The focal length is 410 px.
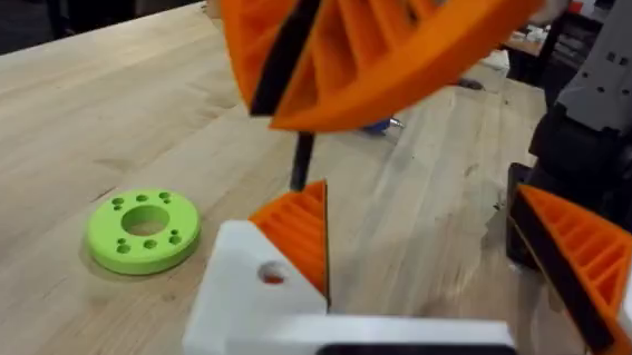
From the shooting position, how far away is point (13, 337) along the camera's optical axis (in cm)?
27.3

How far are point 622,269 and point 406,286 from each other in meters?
0.225

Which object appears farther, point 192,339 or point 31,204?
point 31,204

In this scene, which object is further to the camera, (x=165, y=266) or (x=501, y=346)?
(x=165, y=266)

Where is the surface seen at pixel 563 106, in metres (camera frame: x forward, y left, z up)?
(0.413, -0.255, 0.074)

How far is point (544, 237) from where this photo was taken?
0.164 metres

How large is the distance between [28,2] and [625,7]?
11.791 feet

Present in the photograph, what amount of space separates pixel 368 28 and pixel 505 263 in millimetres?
383

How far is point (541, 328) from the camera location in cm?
35.3

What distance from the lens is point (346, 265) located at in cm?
37.6

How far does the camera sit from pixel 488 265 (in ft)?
1.331

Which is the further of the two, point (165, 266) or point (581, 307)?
point (165, 266)

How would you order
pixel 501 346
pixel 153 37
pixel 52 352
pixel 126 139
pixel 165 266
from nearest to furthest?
1. pixel 501 346
2. pixel 52 352
3. pixel 165 266
4. pixel 126 139
5. pixel 153 37

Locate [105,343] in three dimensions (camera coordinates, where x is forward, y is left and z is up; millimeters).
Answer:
(280, 143, -113)

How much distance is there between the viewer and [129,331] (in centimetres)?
28.9

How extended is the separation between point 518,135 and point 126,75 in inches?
24.36

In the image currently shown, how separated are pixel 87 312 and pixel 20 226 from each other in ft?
0.371

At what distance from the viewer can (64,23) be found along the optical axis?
2.193 metres

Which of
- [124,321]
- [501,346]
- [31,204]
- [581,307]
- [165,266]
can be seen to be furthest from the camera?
[31,204]

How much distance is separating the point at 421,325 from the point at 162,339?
0.254m

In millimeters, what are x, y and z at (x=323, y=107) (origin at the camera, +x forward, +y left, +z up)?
(102, -2, 18)

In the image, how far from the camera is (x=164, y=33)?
2.432ft

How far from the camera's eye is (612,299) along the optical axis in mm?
160
